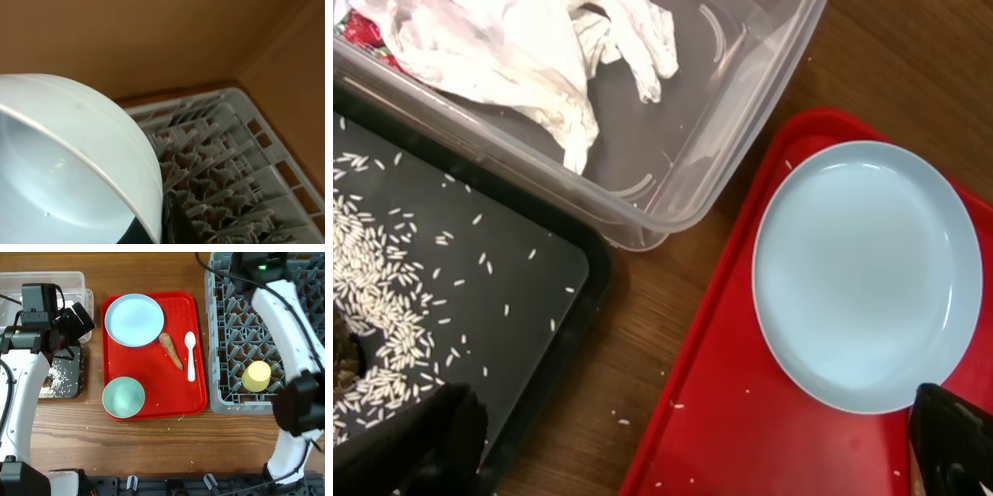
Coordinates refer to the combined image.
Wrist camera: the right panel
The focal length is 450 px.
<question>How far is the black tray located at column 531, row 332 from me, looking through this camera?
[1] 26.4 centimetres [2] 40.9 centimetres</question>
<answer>1</answer>
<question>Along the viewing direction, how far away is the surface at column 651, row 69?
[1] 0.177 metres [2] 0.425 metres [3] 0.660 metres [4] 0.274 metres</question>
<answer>4</answer>
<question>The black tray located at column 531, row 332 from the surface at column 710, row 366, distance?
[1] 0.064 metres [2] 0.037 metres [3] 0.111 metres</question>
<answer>3</answer>
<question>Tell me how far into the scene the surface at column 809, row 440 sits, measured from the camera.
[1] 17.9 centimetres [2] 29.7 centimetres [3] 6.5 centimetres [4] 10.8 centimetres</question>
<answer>2</answer>
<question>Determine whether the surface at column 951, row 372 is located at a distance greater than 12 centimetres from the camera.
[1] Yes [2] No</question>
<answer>1</answer>
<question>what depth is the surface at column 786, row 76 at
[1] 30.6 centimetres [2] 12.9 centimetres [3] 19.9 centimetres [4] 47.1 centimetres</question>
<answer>3</answer>
